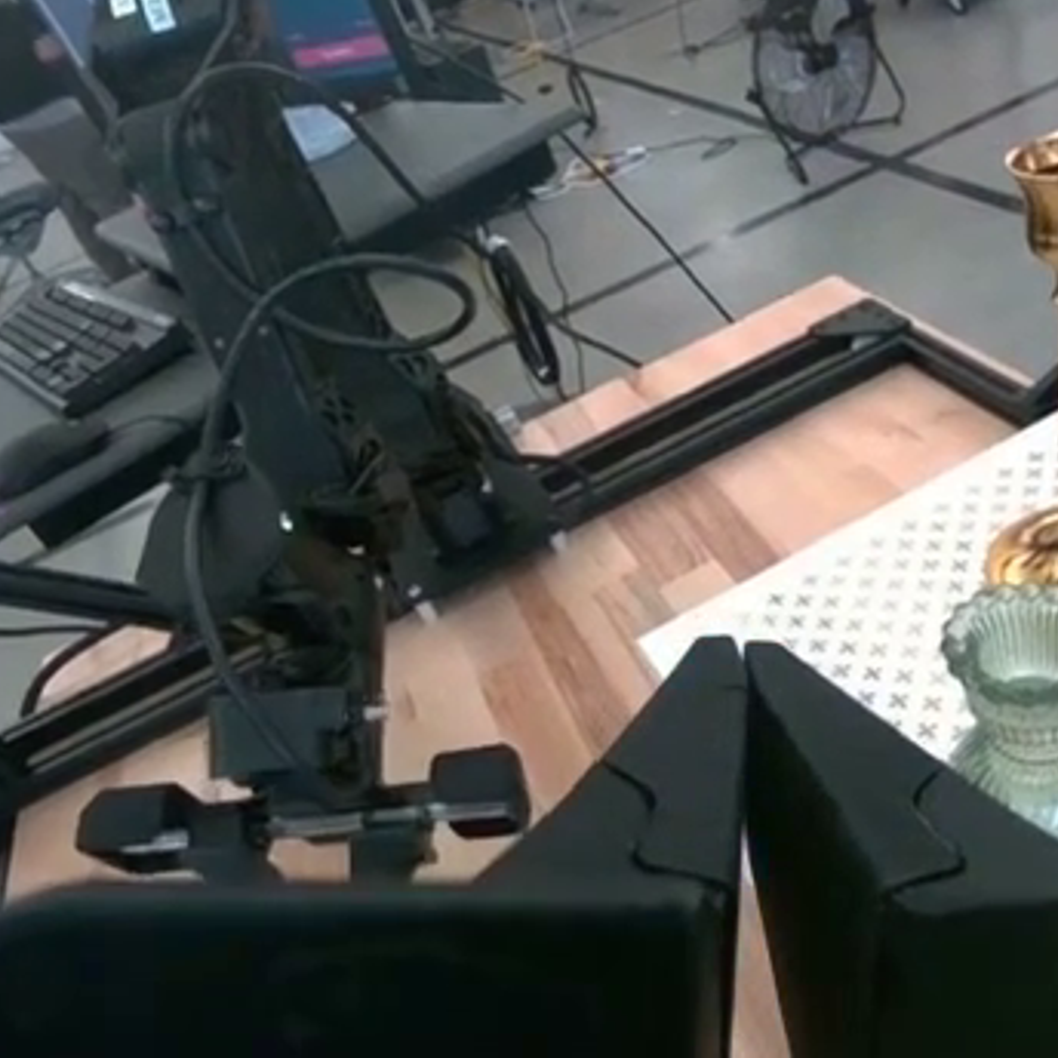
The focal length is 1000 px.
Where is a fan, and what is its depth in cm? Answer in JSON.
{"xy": [813, 56], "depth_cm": 353.2}
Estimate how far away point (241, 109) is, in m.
0.44
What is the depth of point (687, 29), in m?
4.94
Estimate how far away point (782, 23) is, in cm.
354.3
